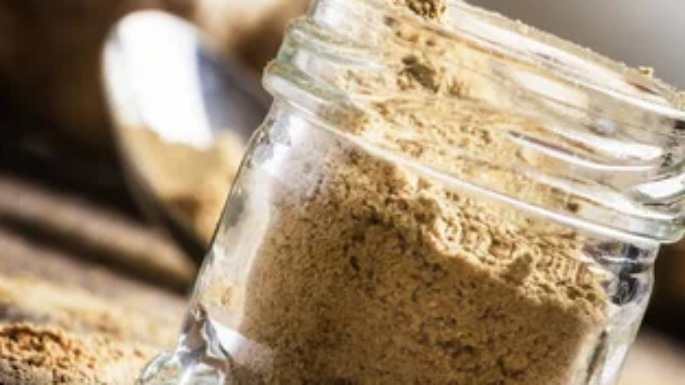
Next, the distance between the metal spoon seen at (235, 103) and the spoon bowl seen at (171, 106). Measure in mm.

Roughly 10 millimeters in a straight line.

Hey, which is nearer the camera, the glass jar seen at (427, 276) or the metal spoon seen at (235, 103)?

It looks like the glass jar is nearer.

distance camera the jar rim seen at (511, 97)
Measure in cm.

The camera is 24.5 centimeters from the jar rim seen at (511, 97).

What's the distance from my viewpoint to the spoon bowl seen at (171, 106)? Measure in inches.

13.6 inches, roughly.

